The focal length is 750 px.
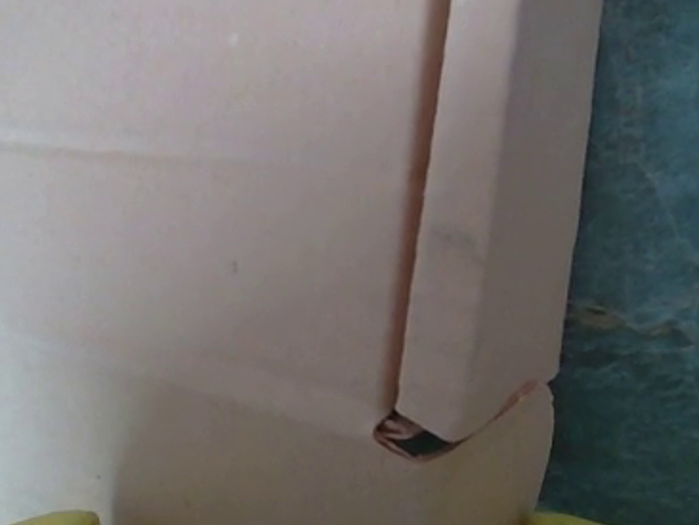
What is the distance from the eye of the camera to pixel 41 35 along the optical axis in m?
0.095

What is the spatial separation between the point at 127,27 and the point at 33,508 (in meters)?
0.069

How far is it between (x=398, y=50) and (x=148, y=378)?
0.049 meters

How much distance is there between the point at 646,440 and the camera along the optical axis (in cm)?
9.9

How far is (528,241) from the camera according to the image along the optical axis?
80 mm

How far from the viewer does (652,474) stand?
0.323 feet

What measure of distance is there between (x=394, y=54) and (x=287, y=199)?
0.018 m

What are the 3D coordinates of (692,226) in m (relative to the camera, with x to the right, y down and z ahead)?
(0.042, -0.004, 0.095)

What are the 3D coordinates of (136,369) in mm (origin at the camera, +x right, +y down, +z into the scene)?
(-26, 13, 90)

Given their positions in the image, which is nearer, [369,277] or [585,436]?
[369,277]

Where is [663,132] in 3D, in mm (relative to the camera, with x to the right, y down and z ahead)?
(39, -16, 96)

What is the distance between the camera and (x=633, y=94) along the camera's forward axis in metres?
0.097

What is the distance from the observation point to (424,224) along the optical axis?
7.1cm

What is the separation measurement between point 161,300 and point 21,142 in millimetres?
32

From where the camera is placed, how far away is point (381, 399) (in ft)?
0.244

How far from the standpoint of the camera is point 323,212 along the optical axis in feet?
0.249

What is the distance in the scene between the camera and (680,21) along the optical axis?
0.310 ft

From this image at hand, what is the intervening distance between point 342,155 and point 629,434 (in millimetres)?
56

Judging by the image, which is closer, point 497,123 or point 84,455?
point 497,123

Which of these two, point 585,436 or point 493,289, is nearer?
point 493,289
